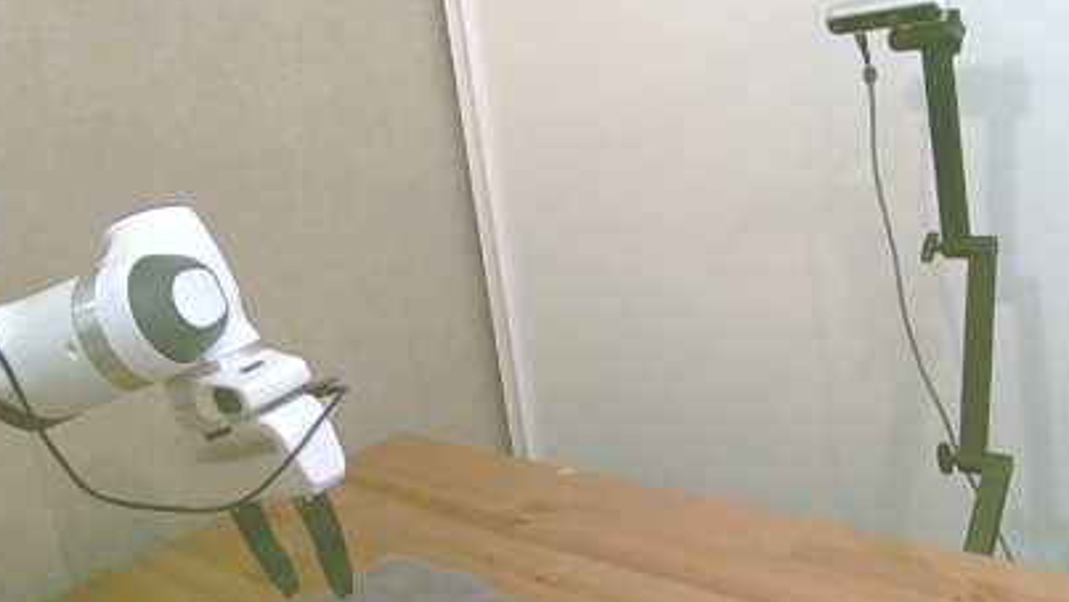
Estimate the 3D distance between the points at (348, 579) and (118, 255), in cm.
32.1
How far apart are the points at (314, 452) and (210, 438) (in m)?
0.106
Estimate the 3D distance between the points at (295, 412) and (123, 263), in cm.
16.8
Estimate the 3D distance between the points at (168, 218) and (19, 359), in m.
0.153
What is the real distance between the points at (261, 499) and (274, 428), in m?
0.150
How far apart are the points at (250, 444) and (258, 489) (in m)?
0.041
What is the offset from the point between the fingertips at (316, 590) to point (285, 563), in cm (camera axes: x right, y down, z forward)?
-3.4, -1.7, 2.6
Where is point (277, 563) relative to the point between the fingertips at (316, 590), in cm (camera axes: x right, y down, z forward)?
-4.0, -1.8, 2.1
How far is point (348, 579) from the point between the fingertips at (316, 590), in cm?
5.0
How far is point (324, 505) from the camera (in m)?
0.861
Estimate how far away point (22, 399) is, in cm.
75.9
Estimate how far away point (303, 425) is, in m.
0.818
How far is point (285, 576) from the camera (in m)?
0.935
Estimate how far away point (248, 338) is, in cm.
85.9
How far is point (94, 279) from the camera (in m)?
0.752
